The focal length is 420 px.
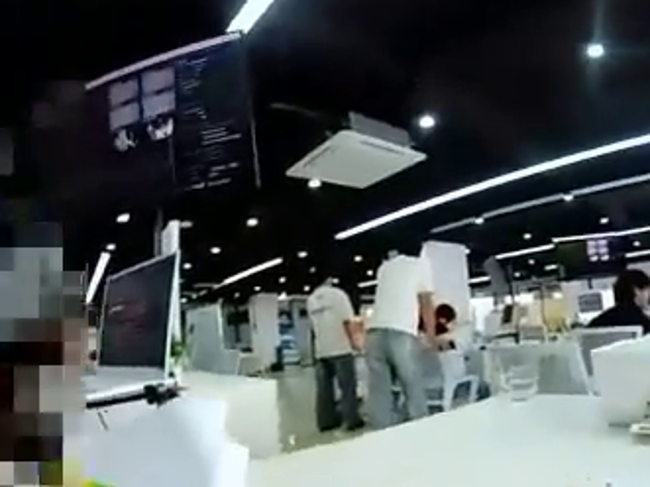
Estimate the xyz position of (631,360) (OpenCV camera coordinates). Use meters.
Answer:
(0.516, 0.169, 0.533)

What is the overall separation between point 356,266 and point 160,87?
4.783 m

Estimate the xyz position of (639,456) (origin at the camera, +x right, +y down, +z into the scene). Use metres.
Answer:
(0.440, 0.269, 0.390)

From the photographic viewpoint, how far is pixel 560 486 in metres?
0.370

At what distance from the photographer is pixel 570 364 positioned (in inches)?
36.46

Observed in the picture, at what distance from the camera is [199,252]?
5396 millimetres

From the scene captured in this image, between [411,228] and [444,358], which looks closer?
[444,358]

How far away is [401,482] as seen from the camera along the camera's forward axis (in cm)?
47.8

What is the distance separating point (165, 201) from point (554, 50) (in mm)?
2942

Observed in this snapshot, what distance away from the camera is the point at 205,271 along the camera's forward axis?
5301mm

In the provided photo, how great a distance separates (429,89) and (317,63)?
3.019ft

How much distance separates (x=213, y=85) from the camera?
2.608ft

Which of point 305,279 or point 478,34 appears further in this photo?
point 305,279

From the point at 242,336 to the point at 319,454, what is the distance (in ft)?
15.638

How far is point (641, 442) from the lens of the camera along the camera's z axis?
17.29 inches

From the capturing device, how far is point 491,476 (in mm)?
448

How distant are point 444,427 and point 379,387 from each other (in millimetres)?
2089

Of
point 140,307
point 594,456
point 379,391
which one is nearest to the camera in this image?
point 594,456

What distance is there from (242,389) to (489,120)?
3.055 meters

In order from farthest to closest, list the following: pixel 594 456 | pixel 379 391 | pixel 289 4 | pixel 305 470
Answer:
pixel 379 391
pixel 289 4
pixel 305 470
pixel 594 456

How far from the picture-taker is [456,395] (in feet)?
9.237

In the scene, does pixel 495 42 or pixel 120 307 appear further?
pixel 495 42

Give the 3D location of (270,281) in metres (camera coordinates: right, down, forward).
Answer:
(-0.724, 0.496, 5.404)
